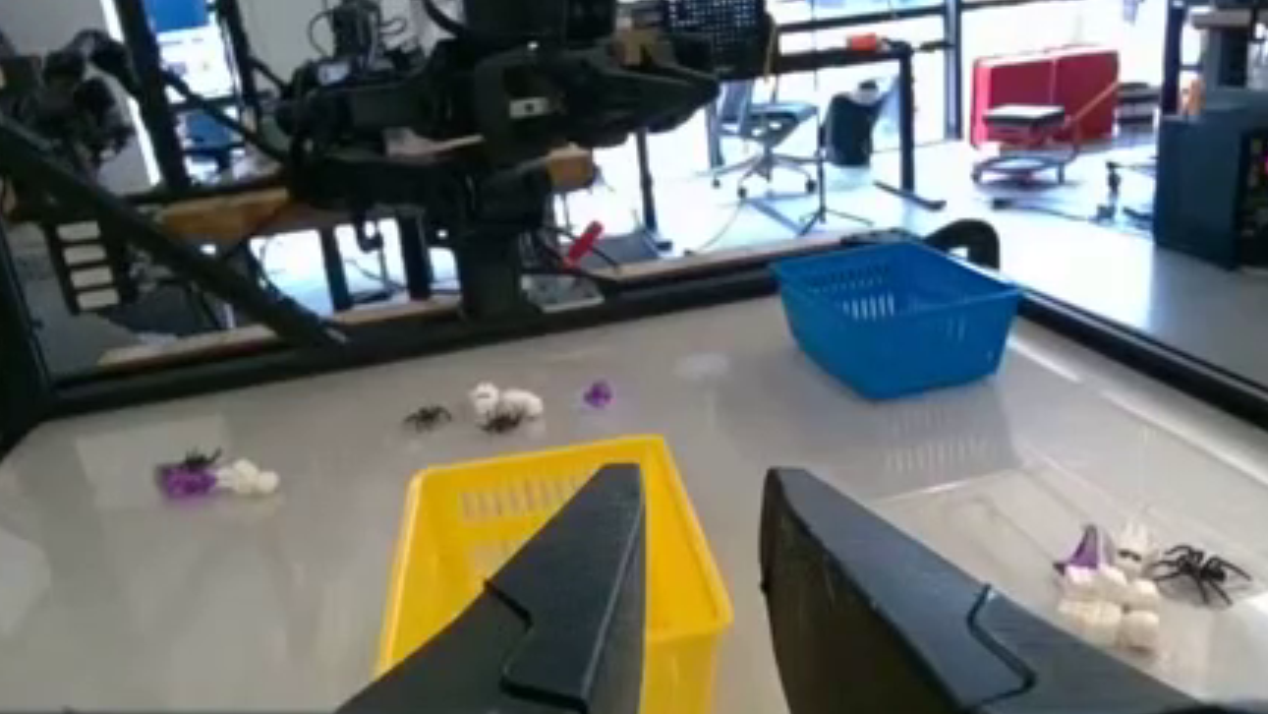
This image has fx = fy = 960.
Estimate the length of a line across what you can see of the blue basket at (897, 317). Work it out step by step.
Real span ~ 14.4 cm
Edge pixels: (795, 337), (1018, 296)
Apparent span = sqrt((1018 - 795)**2 + (337 - 296)**2) = 227 px
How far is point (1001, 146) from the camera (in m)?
4.124
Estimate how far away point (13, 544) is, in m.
0.497
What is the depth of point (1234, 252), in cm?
310.7
